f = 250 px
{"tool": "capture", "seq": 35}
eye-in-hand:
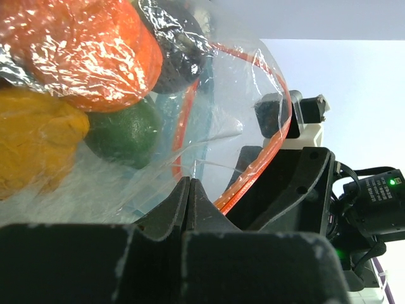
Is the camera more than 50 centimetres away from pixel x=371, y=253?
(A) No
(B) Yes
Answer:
(A)
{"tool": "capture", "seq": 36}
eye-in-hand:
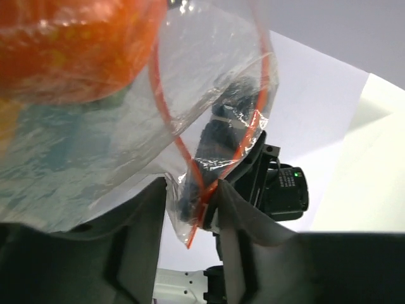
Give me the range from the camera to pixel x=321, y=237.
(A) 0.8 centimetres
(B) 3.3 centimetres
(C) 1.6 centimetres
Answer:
(B)
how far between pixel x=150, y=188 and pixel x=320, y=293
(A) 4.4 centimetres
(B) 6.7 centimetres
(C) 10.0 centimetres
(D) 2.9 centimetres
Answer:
(C)
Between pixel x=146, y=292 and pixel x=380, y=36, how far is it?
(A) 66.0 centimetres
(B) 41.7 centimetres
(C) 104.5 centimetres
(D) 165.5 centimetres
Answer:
(C)
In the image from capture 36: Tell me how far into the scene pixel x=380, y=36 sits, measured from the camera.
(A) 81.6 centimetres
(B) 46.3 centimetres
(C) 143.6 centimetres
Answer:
(A)
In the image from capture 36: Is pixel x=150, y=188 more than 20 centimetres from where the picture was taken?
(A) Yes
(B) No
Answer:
(B)
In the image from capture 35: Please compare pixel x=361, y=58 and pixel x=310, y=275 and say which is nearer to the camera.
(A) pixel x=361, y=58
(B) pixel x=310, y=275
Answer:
(B)
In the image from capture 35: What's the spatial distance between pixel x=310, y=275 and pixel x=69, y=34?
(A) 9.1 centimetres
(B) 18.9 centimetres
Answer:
(B)
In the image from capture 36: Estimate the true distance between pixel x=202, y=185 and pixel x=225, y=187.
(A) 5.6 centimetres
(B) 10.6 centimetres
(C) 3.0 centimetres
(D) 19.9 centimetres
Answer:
(C)
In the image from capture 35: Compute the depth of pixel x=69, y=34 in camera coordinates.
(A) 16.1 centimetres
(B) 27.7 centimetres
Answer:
(A)
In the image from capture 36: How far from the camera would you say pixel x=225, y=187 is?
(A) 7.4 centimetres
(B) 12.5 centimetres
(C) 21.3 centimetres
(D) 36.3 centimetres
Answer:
(B)
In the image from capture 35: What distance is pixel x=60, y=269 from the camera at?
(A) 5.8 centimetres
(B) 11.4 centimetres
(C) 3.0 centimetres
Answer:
(C)
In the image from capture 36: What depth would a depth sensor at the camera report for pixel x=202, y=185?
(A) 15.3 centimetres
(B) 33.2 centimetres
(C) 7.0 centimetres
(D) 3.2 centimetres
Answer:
(A)
